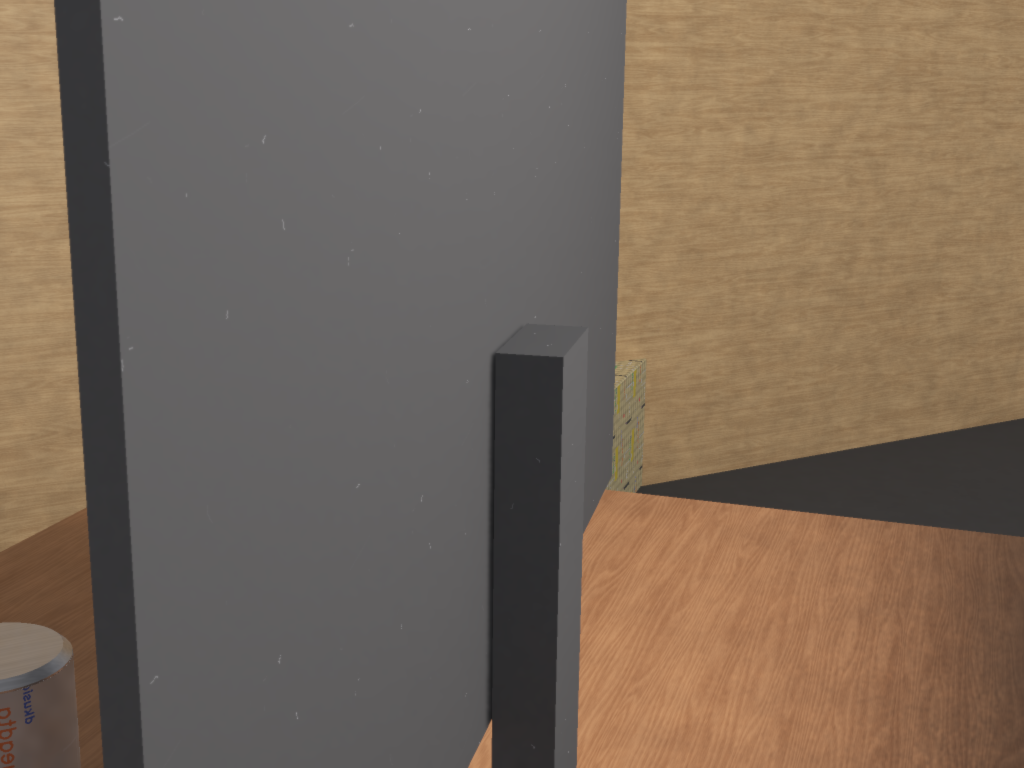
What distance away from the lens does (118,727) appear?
0.25 meters

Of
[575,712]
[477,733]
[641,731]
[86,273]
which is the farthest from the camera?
[641,731]

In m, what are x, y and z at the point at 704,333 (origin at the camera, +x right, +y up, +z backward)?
(0.532, 0.140, -3.845)

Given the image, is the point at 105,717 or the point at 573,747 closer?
the point at 105,717

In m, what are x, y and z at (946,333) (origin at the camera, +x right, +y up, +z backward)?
(1.351, 0.157, -4.328)

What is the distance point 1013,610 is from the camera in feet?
3.25

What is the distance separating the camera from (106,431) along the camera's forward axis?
0.24m

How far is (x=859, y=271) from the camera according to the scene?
4.09 meters

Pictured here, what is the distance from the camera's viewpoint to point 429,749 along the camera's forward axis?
0.45m

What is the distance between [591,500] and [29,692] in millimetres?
309

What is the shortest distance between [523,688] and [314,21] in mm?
303

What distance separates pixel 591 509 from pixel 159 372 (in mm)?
546

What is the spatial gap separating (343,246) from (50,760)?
405mm

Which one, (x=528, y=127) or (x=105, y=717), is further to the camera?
(x=528, y=127)

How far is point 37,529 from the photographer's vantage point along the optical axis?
3032 millimetres

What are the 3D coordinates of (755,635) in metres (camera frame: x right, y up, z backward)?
(0.165, -0.170, -0.942)

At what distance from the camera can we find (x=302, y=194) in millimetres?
309

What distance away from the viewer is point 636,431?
3724 mm

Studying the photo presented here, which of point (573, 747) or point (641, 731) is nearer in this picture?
point (573, 747)

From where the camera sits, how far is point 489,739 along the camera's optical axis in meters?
0.80

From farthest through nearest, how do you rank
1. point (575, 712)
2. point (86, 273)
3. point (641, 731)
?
point (641, 731) > point (575, 712) > point (86, 273)

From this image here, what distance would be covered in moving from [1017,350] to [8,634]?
428.5 cm

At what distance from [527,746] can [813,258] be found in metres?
3.59
